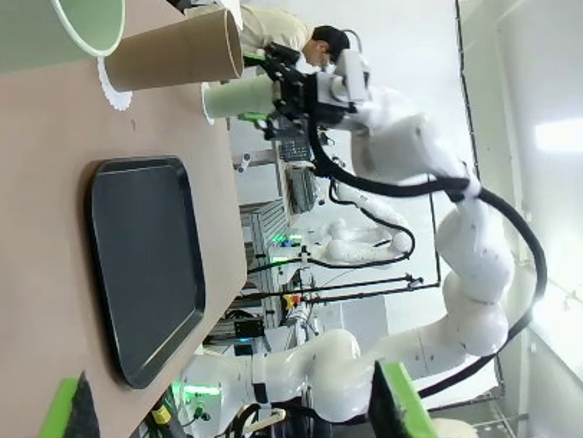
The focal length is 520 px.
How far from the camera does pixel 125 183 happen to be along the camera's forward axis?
1.982 feet

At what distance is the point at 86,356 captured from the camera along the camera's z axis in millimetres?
468

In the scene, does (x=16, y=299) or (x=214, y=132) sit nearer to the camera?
(x=16, y=299)

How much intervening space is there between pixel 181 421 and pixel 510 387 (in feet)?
12.69

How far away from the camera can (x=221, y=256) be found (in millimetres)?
1050

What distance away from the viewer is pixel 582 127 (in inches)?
112.10

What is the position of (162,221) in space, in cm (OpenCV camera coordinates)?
(-18.3, 0.5, 72.6)

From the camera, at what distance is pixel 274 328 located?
247.4cm

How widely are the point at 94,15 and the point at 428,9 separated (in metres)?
3.62

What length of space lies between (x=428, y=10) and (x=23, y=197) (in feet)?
11.71

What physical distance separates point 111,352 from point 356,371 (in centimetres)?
59.3

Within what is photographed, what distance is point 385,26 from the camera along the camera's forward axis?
347.1 cm

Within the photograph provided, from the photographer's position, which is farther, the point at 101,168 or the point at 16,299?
the point at 101,168

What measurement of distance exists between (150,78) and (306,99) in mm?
255

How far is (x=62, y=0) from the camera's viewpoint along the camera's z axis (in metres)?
0.25

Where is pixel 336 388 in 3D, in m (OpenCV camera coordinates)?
(0.093, 0.332, 0.986)

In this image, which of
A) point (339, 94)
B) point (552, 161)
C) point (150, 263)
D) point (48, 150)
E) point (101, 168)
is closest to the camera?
point (48, 150)

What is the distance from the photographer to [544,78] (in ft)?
10.61

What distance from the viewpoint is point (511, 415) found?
4000mm

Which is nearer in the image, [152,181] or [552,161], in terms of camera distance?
[152,181]

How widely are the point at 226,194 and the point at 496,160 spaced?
3525 millimetres

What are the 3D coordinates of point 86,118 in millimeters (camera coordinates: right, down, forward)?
(-222, -110, 530)

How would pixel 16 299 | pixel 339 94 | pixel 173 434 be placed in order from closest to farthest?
pixel 16 299 → pixel 339 94 → pixel 173 434
